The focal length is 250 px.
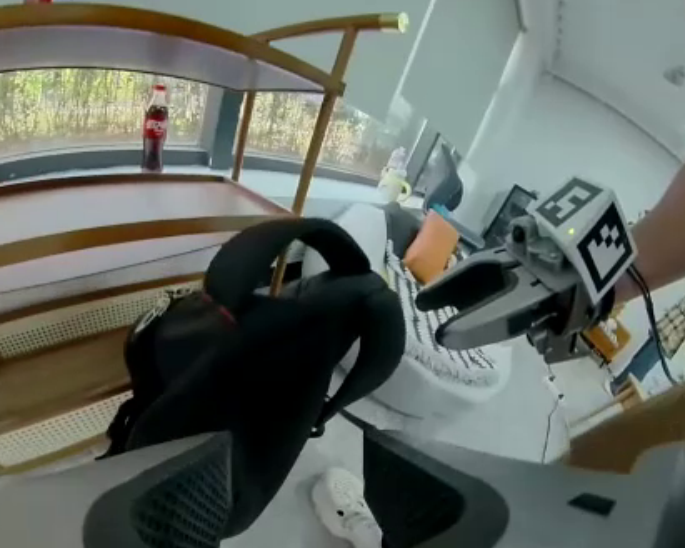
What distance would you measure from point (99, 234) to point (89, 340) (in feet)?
1.576

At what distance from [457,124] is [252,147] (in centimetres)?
194.6

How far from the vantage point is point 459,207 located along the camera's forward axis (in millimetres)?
2983

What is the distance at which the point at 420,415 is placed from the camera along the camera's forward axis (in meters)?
0.666

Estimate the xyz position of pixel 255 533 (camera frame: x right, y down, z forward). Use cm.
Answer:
(-15.2, 51.9, 32.8)

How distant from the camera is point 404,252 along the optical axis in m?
1.185

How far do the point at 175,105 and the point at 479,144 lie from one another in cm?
305.0

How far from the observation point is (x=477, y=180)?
2857 mm

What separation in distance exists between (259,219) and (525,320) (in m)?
0.334

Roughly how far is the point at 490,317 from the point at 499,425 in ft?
2.513

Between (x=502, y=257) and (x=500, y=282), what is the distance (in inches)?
1.03

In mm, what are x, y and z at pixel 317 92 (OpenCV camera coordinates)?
(-30, -294, 367)

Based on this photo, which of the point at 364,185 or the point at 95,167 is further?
the point at 364,185

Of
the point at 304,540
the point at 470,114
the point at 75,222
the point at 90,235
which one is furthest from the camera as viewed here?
the point at 470,114

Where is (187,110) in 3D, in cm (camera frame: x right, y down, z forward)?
(-49.2, -57.3, 68.5)

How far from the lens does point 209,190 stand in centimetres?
44.8

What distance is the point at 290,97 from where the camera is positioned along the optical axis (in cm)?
98.5

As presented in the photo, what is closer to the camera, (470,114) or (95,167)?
(95,167)

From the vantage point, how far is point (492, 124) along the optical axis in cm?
253.5

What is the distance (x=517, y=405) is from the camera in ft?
2.460

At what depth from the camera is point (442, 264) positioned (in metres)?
1.196

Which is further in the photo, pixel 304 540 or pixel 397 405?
pixel 397 405

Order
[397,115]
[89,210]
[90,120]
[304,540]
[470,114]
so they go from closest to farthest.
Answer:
[89,210], [304,540], [90,120], [397,115], [470,114]
